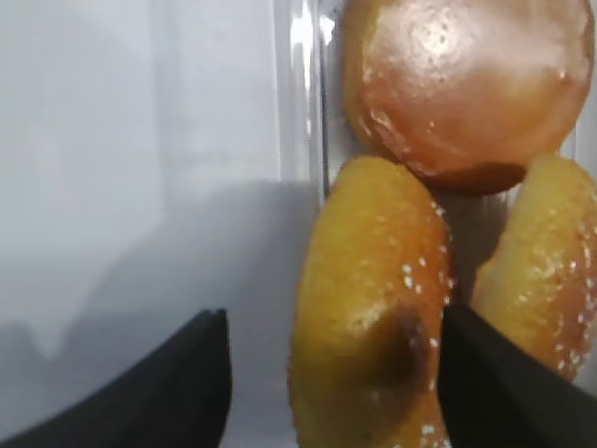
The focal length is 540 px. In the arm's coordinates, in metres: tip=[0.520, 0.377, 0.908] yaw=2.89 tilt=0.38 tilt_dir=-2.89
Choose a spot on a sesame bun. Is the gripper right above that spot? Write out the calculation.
Sesame bun: at (368, 322)
Where the gripper would land: (335, 366)
Error right in the image: about 0.008 m
Error up in the image: about 0.010 m
Image right, in the arm's axes = (cos(yaw), sin(yaw)) = (cos(2.89), sin(2.89)) = (-0.969, 0.249)
Image up, in the arm's axes = (-sin(yaw), cos(yaw)) = (-0.249, -0.969)
Move = error right * image right + error up * image up = 0.008 * (-0.969, 0.249) + 0.010 * (-0.249, -0.969) = (-0.010, -0.008) m
Goal = tip + move = (0.520, 0.377) + (-0.010, -0.008) = (0.510, 0.369) m
Length of the move = sqrt((-0.010)^2 + (-0.008)^2) = 0.013 m
Lined up (within 0.02 m)? 0.013 < 0.02, so yes
